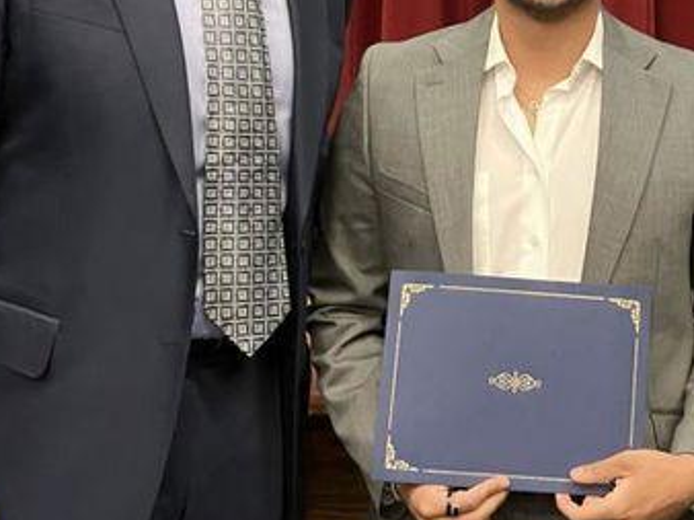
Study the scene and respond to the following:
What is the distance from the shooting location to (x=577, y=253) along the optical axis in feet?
4.52

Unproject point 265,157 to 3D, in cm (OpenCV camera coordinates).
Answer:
(-8, -10, 140)

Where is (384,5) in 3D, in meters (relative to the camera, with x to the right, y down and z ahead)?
(0.09, -0.64, 3.58)

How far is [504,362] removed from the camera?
133 centimetres

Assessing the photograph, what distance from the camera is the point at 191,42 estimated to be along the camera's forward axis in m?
1.36

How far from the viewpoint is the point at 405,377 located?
134 cm

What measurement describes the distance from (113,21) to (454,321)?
1.36 ft

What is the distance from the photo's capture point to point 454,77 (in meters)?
1.38

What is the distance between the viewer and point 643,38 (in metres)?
1.44

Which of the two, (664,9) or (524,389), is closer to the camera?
(524,389)

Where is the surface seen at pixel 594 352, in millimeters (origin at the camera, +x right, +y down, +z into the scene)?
(229, 86, 1309)

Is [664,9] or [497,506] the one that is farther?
[664,9]

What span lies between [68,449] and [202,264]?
206 mm

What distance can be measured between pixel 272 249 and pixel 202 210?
0.28 ft

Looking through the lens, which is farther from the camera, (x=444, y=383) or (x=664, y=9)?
(x=664, y=9)

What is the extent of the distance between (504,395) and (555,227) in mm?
175

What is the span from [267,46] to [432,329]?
1.07ft

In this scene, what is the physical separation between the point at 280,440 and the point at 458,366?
263 mm

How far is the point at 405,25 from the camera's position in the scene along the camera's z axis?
360 centimetres

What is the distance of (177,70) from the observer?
132 centimetres

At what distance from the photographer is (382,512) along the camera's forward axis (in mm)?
1445
